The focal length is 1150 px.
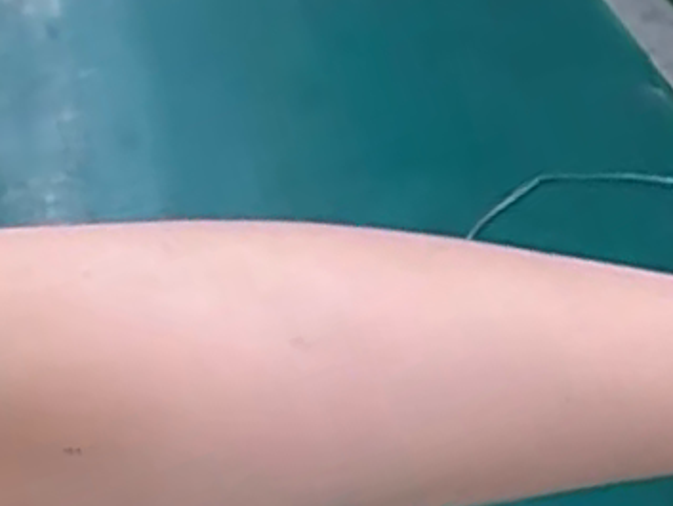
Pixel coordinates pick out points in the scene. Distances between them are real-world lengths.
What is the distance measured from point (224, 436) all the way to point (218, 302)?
27mm

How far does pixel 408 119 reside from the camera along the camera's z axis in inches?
24.96

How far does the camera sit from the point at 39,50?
0.620 meters

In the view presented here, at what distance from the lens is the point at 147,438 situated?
0.223 metres

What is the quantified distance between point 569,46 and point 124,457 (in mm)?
479

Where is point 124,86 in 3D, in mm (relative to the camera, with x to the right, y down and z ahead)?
(-116, -92, 638)

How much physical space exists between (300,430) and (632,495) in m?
0.210

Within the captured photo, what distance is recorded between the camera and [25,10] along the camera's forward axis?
65.4cm

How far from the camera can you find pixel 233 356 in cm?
22.3

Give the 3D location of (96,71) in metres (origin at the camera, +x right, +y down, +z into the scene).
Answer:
(-0.130, -0.099, 0.629)

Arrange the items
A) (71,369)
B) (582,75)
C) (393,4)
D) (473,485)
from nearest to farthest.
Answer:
(71,369) → (473,485) → (582,75) → (393,4)

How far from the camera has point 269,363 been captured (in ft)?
0.738

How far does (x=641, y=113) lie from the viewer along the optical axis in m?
0.602

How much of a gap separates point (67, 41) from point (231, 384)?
1.451 feet

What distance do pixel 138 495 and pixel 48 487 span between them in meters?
0.019

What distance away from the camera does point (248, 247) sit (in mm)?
234

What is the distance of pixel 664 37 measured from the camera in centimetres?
69.3

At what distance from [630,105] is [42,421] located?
1.513 feet

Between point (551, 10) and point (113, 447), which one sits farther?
point (551, 10)

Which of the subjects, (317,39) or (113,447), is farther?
(317,39)

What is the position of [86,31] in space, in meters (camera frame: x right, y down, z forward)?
(-0.136, -0.121, 0.632)

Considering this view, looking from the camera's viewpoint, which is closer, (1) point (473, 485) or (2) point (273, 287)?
(2) point (273, 287)

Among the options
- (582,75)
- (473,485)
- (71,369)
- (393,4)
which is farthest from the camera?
(393,4)
